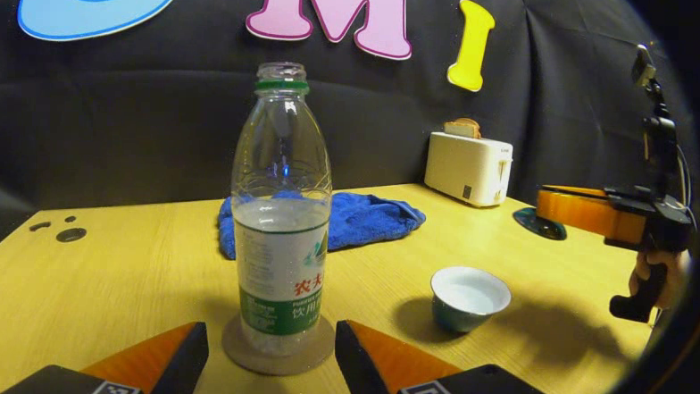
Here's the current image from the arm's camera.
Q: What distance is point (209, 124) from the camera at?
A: Approximately 16.1 inches.
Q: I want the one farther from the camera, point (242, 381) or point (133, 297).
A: Point (133, 297).
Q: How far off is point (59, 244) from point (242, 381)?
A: Approximately 14.2 inches.
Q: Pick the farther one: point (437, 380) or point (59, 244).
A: Point (59, 244).
